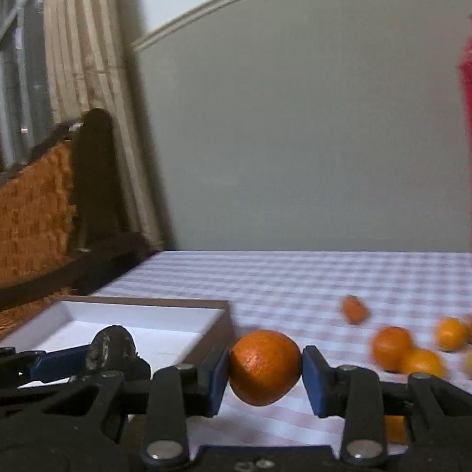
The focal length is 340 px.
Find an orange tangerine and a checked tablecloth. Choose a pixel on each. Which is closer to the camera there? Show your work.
Orange tangerine: at (264, 366), depth ≈ 12.9 cm
Checked tablecloth: at (411, 282), depth ≈ 42.7 cm
Compare the depths: 12.9 < 42.7
Closer to the camera: orange tangerine
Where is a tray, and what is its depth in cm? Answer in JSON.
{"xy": [147, 323], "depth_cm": 42.7}
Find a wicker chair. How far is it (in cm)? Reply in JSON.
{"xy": [23, 218], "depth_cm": 88.4}
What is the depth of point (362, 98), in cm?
50.0
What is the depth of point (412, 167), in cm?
50.4
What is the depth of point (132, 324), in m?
0.44
